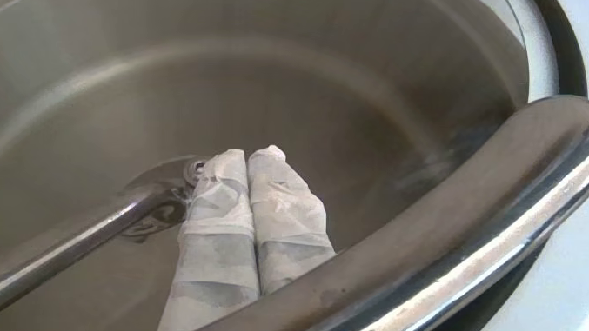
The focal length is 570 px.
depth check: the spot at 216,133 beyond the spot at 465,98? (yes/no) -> Yes.
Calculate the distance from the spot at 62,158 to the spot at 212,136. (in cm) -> 9.7
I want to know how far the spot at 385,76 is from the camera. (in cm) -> 30.0
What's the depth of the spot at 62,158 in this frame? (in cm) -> 34.5
